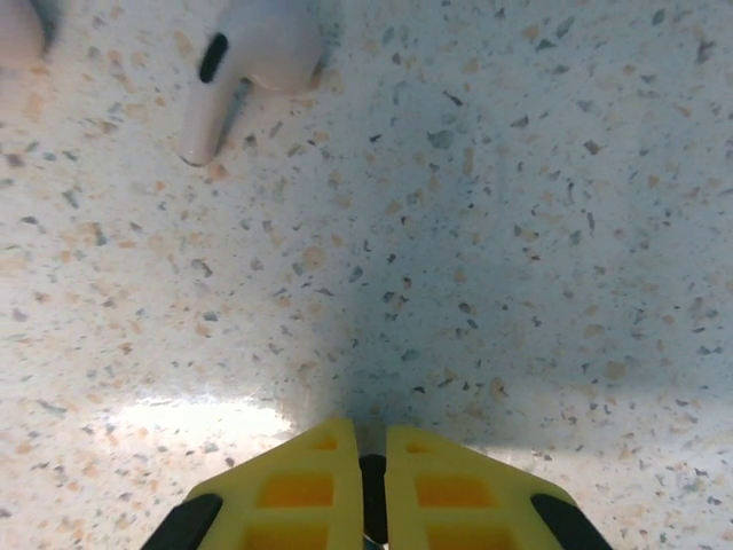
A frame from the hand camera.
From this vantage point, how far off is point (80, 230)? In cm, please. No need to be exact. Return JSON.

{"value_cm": 9}

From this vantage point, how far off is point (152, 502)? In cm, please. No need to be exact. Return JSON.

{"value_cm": 11}

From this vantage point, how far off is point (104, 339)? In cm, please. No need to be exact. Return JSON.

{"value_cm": 10}

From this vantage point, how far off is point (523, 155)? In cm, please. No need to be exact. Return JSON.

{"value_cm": 8}

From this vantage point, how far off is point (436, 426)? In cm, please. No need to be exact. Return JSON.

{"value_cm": 10}

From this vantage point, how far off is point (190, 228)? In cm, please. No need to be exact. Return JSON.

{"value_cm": 9}

